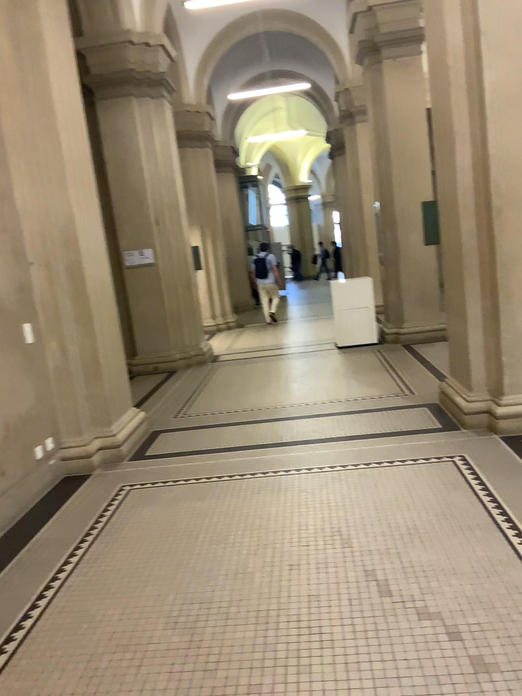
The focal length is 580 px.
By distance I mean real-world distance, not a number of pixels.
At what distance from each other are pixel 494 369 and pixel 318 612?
104 inches

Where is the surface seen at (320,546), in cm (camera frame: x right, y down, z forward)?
(32, 107, 301)

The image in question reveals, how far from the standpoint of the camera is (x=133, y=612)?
2.63m

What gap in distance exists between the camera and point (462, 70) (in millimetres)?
4145

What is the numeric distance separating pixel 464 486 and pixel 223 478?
1628mm

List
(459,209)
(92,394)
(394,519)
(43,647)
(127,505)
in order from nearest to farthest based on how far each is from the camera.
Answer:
(43,647) < (394,519) < (127,505) < (459,209) < (92,394)

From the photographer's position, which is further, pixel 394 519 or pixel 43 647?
pixel 394 519

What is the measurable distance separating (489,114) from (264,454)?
2.95 metres

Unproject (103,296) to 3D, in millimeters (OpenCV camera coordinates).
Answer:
(-1292, -363, 4793)

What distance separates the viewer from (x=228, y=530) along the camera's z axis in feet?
10.9

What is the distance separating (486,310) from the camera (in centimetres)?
439

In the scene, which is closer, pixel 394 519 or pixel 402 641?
pixel 402 641

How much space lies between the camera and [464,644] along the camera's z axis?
85.9 inches

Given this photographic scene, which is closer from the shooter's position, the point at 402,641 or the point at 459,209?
the point at 402,641

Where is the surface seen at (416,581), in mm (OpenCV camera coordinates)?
(700, 1082, 2602)

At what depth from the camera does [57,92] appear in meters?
4.58

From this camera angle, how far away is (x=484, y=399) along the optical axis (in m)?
4.46

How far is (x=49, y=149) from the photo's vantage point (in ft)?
14.7

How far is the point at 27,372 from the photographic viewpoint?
4152 millimetres

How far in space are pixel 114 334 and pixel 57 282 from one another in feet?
2.11

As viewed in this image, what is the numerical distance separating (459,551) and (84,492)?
2.60 meters

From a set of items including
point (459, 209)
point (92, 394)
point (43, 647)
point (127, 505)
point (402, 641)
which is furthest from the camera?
point (92, 394)

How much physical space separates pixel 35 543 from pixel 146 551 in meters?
0.75
